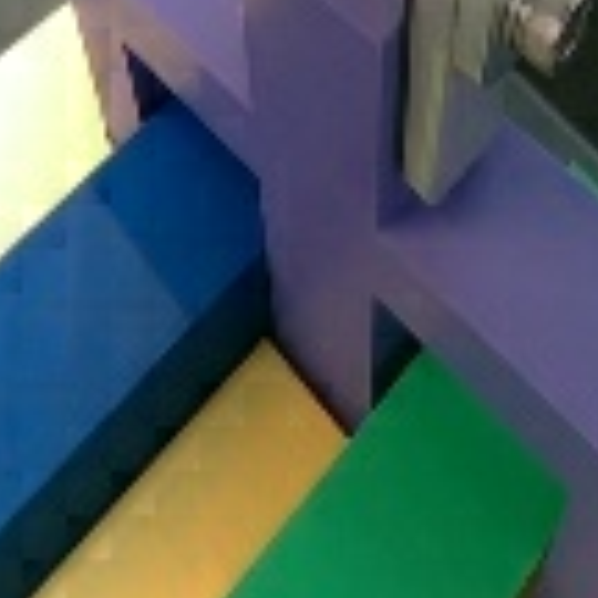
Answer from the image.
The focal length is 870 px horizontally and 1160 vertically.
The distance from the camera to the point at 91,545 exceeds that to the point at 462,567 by 0.03 m.
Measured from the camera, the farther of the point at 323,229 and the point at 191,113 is the point at 191,113.
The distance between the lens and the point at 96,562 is 0.18 m.
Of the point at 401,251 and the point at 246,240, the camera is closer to the point at 401,251.
